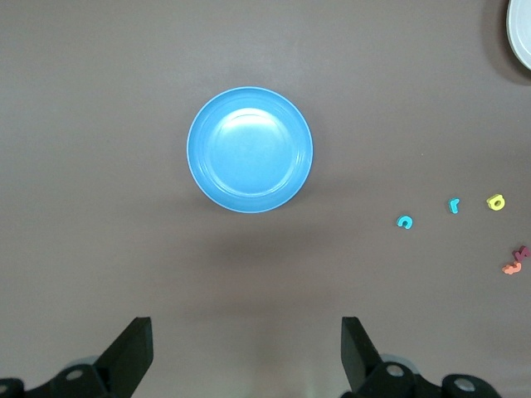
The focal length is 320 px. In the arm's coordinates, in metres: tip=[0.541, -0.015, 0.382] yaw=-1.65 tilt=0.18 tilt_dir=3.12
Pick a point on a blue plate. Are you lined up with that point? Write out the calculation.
Blue plate: at (250, 149)
Spot straight below the gripper: (259, 180)
Gap right in the picture ≈ -0.014 m
Gap up in the picture ≈ 0.049 m
Picture right, in the arm's axes = (cos(yaw), sin(yaw)) = (cos(-1.65), sin(-1.65)) = (-0.079, -0.997)
Picture up, in the arm's axes = (-sin(yaw), cos(yaw)) = (0.997, -0.079)
Move = gap right × picture right + gap up × picture up = -0.014 × (-0.079, -0.997) + 0.049 × (0.997, -0.079) = (0.050, 0.010) m
Target = tip + move = (0.541, -0.015) + (0.050, 0.010) = (0.591, -0.005) m
Length of the move = √(0.050² + 0.010²) = 0.051 m
Lined up (within 0.02 m)? 0.051 ≥ 0.02, so no
